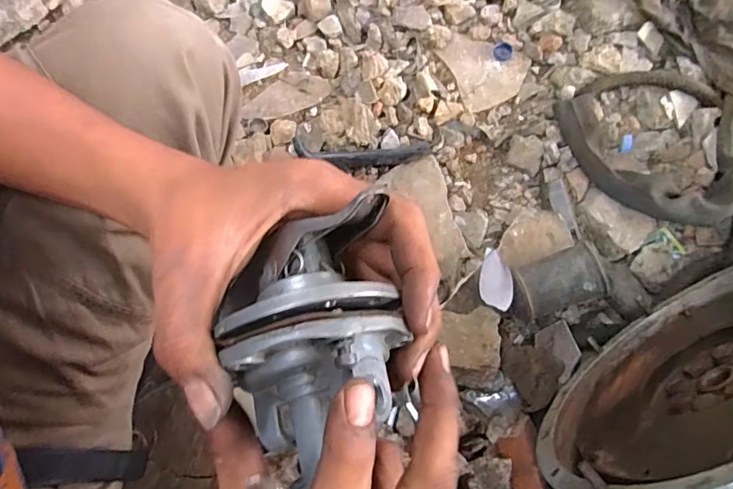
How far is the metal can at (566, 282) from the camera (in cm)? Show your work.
Edge pixels: (512, 311), (606, 275)
Actual span: about 14.3 cm
Span in pixels = sqrt((606 - 512)^2 + (311 - 275)^2) = 101 px
Focal length: about 490 px
Depth = focal length * actual span / span in pixels = 490 * 14.3 / 101 = 69.4 cm
